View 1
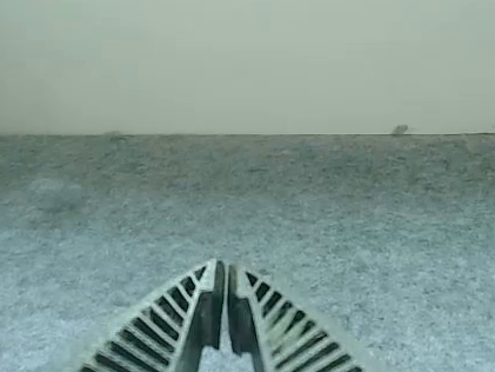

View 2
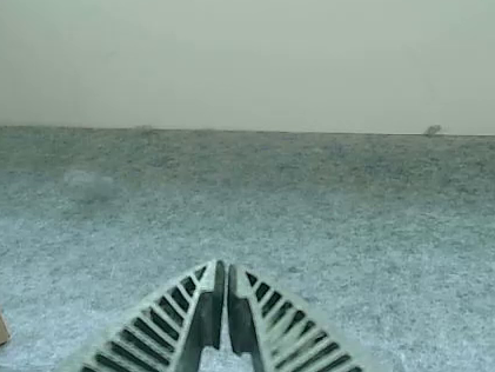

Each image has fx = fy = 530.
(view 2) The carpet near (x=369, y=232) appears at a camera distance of 14 inches.
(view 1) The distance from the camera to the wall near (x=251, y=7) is 17 inches.
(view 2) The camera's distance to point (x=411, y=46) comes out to 16 inches.
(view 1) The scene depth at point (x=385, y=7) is 16 inches.
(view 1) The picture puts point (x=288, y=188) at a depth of 16 inches.
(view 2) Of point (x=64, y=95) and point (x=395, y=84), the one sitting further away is point (x=64, y=95).
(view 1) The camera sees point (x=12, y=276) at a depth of 14 inches.
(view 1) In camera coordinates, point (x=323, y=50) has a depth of 17 inches.
